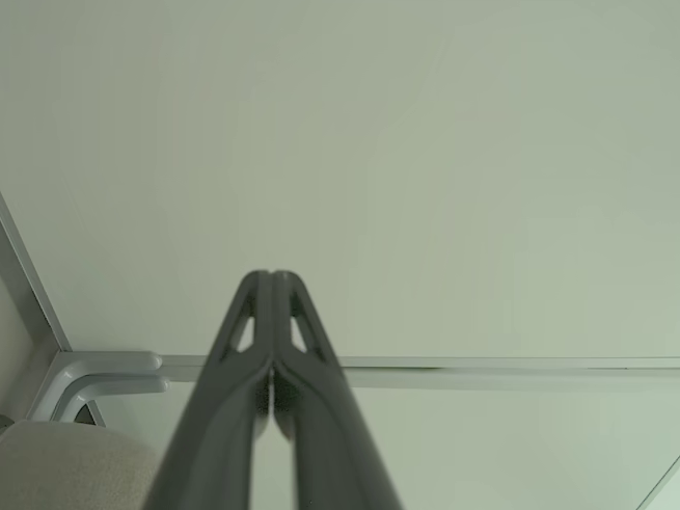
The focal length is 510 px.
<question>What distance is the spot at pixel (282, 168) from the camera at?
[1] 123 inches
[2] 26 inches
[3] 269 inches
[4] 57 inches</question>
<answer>2</answer>
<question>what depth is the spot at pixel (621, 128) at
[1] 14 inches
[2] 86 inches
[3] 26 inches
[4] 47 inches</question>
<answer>3</answer>
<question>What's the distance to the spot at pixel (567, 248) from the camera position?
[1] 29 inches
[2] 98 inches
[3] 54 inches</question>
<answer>1</answer>
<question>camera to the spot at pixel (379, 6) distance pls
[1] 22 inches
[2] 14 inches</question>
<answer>1</answer>
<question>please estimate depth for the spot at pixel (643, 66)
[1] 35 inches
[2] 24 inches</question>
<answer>2</answer>
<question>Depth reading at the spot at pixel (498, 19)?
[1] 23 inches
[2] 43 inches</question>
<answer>1</answer>
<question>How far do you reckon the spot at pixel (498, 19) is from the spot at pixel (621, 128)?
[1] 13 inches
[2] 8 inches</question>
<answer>2</answer>
